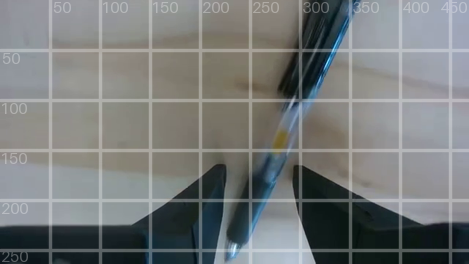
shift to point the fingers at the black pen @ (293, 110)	right 1.1 cm and up 3.3 cm
